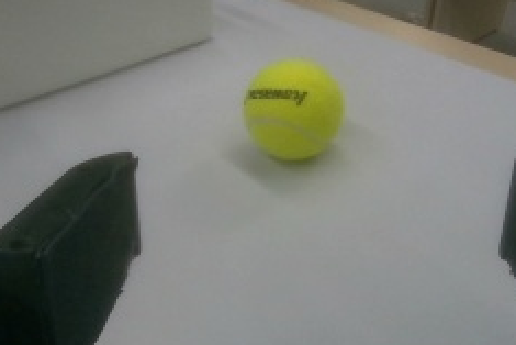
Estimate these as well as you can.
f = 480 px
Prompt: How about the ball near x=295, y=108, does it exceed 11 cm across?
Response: no

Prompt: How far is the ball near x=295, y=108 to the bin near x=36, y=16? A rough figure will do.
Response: 23 cm

